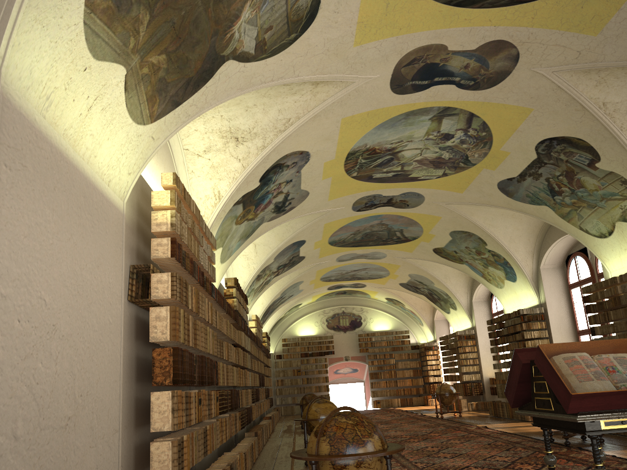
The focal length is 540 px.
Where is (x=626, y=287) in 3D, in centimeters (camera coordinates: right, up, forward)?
(763, -103, 1323)

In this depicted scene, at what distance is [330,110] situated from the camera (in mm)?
11077

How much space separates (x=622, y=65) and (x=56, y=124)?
9616 mm

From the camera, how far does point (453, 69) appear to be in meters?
10.6

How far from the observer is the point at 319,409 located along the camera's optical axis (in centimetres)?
1221

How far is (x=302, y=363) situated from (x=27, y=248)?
3177 centimetres

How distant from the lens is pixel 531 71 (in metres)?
10.6

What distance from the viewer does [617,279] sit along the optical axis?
13572 mm

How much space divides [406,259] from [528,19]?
678 inches

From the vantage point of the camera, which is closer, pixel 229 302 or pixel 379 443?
pixel 379 443

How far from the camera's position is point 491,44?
9.88m

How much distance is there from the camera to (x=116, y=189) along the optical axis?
22.2 feet

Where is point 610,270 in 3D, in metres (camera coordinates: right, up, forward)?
(8.30, -0.68, 15.16)

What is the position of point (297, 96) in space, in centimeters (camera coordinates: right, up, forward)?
(-30, 285, 1033)

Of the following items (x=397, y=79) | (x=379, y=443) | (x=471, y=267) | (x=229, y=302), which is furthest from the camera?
(x=471, y=267)

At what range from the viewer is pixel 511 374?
23.1 feet

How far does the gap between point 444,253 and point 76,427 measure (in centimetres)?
1966

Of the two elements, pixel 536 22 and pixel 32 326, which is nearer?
pixel 32 326

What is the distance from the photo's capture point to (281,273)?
23.0m

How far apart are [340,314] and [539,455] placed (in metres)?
26.1

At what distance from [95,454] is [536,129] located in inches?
444

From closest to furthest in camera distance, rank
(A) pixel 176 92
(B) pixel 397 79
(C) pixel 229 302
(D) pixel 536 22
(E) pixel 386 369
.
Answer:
1. (A) pixel 176 92
2. (D) pixel 536 22
3. (B) pixel 397 79
4. (C) pixel 229 302
5. (E) pixel 386 369

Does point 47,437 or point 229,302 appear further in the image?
point 229,302
